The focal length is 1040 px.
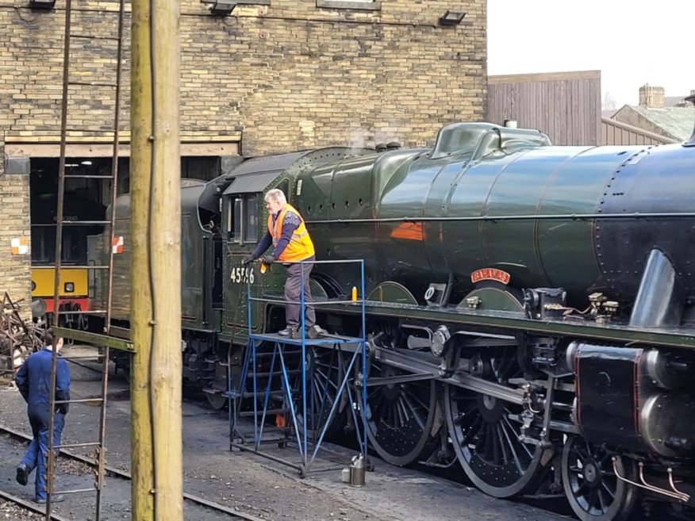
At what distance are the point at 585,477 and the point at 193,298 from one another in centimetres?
657

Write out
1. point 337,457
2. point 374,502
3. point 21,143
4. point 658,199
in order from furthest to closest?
point 21,143 → point 337,457 → point 374,502 → point 658,199

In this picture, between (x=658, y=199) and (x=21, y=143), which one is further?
(x=21, y=143)

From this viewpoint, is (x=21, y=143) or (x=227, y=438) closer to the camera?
(x=227, y=438)

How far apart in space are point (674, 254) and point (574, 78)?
1059cm

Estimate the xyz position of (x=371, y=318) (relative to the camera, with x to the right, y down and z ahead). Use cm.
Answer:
(24, 57, 1026)

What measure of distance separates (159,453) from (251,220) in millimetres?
7412

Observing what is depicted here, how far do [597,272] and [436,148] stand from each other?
8.58 ft

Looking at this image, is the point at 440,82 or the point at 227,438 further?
the point at 440,82

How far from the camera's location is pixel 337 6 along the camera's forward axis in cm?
1678

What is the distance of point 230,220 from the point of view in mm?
11891

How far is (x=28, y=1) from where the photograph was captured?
1524cm

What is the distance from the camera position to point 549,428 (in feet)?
25.4

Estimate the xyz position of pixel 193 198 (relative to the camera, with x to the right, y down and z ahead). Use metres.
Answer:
(-1.96, -0.79, 13.20)

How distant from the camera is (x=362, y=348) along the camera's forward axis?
9586mm

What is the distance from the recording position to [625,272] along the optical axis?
24.3 ft

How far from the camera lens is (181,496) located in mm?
4195

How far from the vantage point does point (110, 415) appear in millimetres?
12445

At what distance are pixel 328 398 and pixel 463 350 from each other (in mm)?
2109

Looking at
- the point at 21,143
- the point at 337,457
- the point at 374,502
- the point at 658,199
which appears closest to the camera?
the point at 658,199

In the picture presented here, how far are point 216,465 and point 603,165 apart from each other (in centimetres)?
450

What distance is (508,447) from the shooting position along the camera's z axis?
8.65m

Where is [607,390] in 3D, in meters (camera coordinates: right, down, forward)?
(1.72, 0.86, 6.89)
